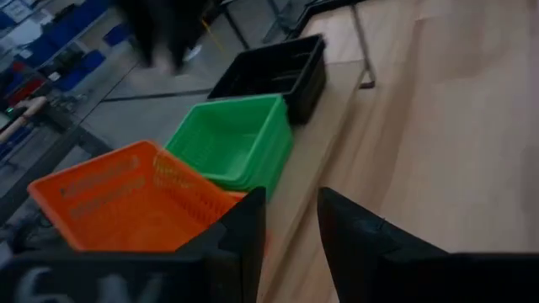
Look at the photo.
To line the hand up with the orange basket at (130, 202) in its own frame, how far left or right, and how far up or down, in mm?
left 161 mm, down 91 mm
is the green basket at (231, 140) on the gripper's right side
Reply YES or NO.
NO
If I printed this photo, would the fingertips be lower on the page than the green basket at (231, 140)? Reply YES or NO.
YES
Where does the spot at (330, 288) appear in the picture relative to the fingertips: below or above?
below
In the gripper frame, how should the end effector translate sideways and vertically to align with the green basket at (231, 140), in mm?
left 67 mm, down 57 mm
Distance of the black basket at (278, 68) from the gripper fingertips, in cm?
33.5 cm
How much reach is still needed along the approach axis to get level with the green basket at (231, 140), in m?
0.269 m
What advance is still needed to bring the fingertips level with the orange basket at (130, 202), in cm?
15.6 cm
